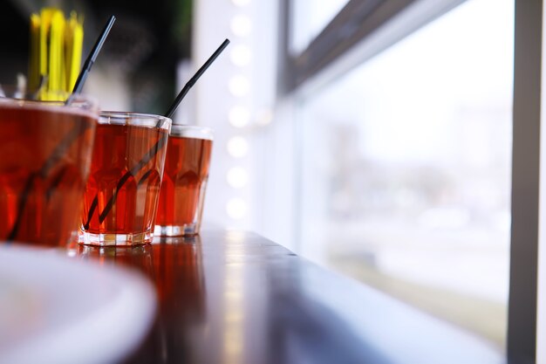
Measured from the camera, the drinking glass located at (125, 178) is 24.2 in away.
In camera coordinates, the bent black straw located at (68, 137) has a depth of 19.3 in.
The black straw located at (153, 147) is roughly 0.2 in across.
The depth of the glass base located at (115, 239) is 24.1 in.
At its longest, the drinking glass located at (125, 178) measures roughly 4.0 in.
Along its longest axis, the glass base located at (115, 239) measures 2.2 in.
